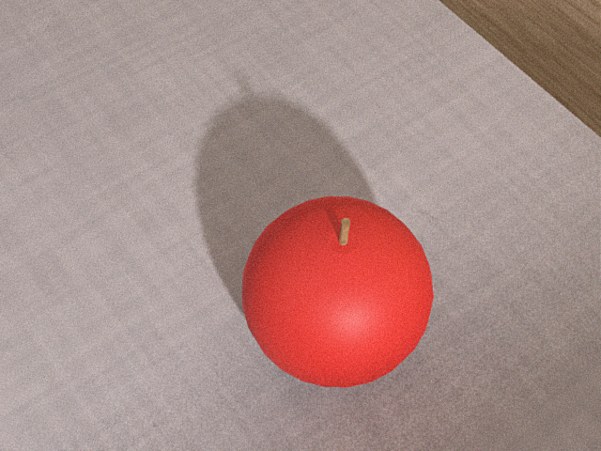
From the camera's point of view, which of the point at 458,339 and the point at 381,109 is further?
the point at 381,109

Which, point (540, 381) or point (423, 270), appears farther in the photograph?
point (540, 381)

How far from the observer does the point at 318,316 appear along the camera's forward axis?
0.28 meters

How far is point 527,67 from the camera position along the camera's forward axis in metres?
0.70

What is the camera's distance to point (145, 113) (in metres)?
0.39

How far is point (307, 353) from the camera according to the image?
28.6 cm

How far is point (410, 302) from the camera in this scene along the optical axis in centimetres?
28.7

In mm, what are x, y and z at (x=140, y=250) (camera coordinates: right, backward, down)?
(-57, -348, 9)

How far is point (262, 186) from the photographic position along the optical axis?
14.41 inches

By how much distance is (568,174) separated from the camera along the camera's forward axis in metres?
0.37

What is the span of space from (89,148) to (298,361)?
134mm

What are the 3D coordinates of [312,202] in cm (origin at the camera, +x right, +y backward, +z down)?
(0.4, -30.3, -0.7)

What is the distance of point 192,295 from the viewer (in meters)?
0.34

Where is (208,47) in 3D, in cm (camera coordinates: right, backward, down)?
(-3.8, -40.7, -7.3)

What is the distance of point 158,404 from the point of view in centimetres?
31.4

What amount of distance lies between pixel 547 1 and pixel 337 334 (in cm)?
44.3

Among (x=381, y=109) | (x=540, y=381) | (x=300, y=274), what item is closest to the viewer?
(x=300, y=274)

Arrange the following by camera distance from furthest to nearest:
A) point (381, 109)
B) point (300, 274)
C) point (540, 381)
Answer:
point (381, 109) → point (540, 381) → point (300, 274)

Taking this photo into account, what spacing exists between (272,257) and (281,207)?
2.87 inches

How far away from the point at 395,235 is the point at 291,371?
52mm

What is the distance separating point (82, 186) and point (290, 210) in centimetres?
9.9

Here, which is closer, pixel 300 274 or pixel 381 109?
pixel 300 274

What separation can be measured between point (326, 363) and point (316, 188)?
0.316 feet
